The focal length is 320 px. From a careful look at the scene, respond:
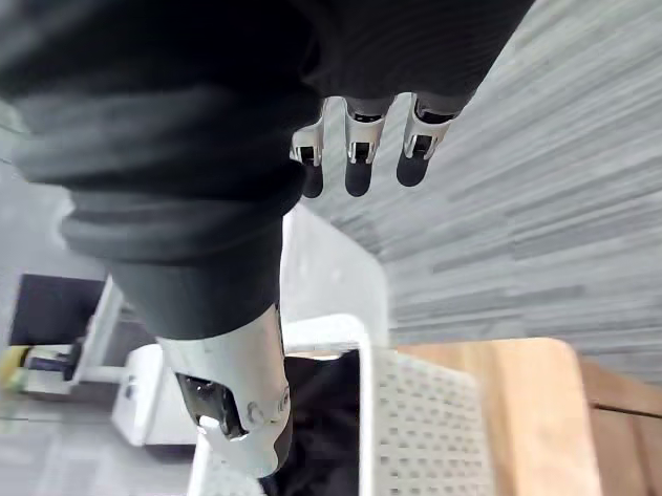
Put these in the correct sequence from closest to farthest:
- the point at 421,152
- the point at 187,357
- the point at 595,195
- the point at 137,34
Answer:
the point at 137,34, the point at 187,357, the point at 421,152, the point at 595,195

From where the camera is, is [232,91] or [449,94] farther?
[449,94]

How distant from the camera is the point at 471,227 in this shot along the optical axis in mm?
798

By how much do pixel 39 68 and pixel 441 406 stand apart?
9.83 inches

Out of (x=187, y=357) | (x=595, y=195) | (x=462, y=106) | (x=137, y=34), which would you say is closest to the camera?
(x=137, y=34)

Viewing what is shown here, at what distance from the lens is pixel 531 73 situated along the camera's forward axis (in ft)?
2.651

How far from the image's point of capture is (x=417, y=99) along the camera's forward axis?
109 millimetres

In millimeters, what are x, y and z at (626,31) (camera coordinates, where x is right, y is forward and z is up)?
(601, 657, 439)

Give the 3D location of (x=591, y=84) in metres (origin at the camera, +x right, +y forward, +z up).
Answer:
(0.543, 0.684, 0.341)

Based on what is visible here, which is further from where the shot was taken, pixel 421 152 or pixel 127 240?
pixel 421 152

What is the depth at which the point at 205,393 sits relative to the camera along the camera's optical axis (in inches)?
2.71

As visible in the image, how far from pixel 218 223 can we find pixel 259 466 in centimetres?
7.0

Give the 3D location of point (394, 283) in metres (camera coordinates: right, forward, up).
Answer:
(0.188, 0.943, -0.105)

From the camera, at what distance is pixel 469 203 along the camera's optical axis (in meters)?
0.827

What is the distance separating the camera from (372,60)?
0.062 m

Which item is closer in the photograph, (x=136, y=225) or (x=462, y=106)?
(x=136, y=225)

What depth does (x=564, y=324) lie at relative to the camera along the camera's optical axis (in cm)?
57.4

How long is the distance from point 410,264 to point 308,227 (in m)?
0.317

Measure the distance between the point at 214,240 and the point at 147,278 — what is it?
0.049ft

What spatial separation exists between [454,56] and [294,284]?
0.690 meters

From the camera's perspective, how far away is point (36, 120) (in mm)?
43

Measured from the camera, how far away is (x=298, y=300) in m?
0.732

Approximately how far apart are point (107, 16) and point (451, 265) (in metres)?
0.839
